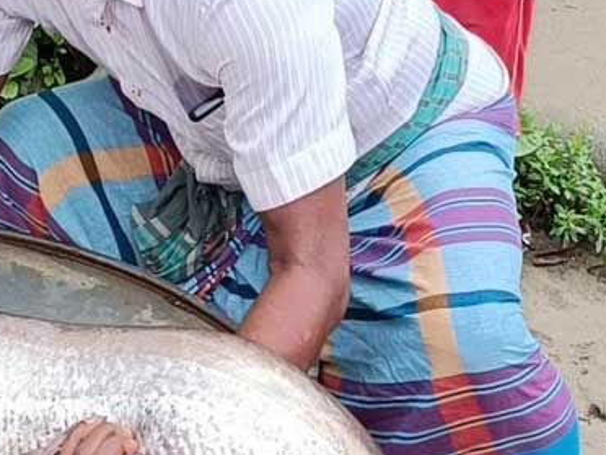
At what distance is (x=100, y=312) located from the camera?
2.31 meters

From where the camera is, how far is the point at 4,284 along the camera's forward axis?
2394mm

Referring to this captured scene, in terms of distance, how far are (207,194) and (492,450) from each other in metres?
0.59

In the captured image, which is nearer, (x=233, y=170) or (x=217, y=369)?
(x=217, y=369)

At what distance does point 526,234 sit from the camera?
412cm

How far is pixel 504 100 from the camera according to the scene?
275 cm

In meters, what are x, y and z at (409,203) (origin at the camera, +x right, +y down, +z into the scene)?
(0.16, -0.04, 2.56)

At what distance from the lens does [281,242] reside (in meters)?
2.27

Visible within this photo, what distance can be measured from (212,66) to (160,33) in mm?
102

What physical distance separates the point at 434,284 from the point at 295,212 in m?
0.37

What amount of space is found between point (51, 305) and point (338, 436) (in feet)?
1.90

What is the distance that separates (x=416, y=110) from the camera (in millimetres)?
2613

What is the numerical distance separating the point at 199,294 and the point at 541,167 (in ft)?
5.15

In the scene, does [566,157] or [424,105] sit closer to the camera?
[424,105]

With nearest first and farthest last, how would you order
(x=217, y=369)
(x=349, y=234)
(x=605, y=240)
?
(x=217, y=369)
(x=349, y=234)
(x=605, y=240)

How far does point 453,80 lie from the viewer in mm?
2648

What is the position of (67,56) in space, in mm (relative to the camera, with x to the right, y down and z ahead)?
(-520, -379, 3768)

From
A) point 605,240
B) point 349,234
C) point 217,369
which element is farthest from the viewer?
point 605,240

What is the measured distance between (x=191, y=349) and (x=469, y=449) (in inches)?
30.5

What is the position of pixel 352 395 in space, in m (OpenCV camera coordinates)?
(0.07, 0.26, 2.66)

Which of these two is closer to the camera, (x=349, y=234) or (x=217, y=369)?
(x=217, y=369)

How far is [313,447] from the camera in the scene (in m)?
1.89

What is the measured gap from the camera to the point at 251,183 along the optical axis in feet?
7.39
